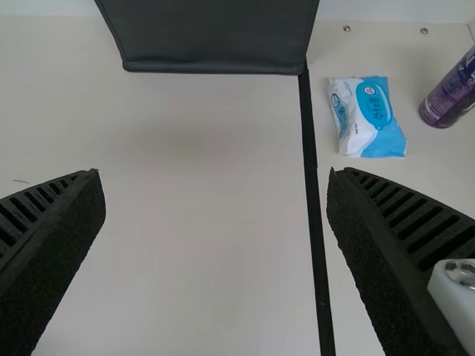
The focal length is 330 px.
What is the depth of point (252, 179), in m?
0.463
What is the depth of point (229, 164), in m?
0.472
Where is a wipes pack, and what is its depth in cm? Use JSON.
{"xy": [370, 132], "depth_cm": 43.7}
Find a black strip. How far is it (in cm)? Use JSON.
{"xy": [306, 106], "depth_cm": 51.6}
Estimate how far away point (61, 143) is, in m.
0.483
